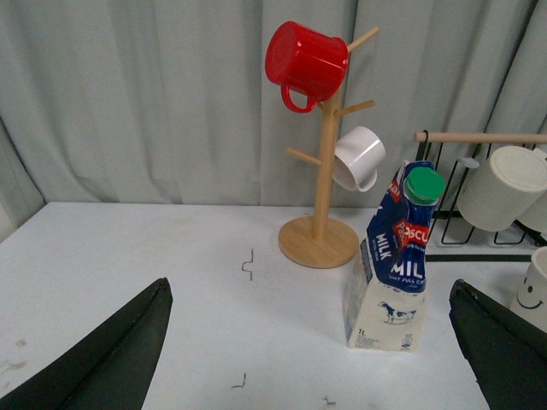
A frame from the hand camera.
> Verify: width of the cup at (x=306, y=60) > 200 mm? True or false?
false
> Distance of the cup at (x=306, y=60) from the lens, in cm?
34.9 cm
